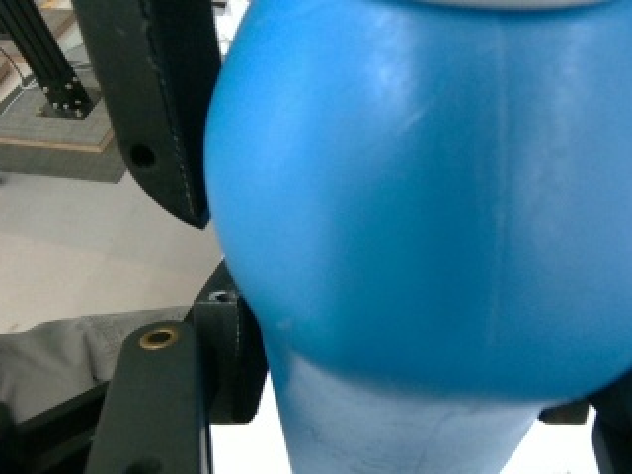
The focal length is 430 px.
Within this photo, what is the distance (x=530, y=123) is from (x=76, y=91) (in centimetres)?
172.1

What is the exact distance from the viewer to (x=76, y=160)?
1.407 meters

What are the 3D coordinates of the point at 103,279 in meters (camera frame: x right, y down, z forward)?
(-0.549, 0.110, 1.145)

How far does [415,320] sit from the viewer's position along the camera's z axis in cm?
5.0

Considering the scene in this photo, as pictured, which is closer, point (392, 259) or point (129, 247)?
point (392, 259)

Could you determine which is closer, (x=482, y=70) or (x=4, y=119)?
(x=482, y=70)

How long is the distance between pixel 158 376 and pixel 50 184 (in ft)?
4.985

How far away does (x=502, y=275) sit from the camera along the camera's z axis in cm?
4.8

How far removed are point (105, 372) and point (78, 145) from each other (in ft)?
4.082

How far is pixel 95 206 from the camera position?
1.292 m

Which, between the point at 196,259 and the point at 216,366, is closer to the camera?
the point at 216,366

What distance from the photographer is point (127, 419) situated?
0.185 feet

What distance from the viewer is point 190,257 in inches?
45.88

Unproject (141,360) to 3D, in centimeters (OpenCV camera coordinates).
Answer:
(-2.7, 1.9, 6.9)

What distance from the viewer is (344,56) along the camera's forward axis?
0.152 feet

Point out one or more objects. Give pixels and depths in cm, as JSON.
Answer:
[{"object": "bottle", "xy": [457, 198], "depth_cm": 4.6}]

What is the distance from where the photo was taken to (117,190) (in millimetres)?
1328

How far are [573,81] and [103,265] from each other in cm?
127.3
